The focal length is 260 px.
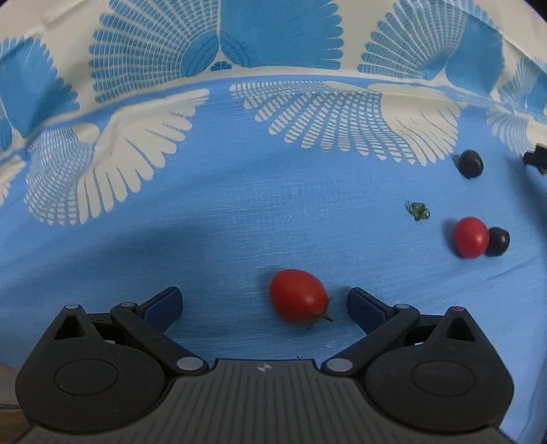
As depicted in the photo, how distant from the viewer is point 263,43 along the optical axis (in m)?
0.207

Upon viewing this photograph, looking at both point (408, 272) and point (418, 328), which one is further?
point (408, 272)

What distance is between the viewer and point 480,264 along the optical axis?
147 mm

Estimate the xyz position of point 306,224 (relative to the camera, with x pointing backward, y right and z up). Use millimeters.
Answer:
(-168, 27, 2)

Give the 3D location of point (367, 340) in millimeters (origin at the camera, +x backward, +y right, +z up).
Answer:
(-70, 32, -35)

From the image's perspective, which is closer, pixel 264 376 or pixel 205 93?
pixel 264 376

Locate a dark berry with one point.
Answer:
[498,241]

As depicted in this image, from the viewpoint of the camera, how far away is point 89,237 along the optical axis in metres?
0.171

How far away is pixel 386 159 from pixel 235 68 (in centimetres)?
17.5

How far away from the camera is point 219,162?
7.56 inches

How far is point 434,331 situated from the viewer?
2.67 inches

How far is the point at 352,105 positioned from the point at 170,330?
244mm

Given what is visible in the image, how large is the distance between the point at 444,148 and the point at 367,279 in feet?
0.536

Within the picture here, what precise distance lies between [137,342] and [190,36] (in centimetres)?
25.2

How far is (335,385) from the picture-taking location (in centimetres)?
5.1

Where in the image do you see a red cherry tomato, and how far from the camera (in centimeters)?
(297, 295), 12.8 centimeters

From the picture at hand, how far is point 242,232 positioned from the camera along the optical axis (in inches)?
6.59

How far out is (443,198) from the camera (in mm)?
173

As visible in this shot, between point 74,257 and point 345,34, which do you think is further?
point 345,34
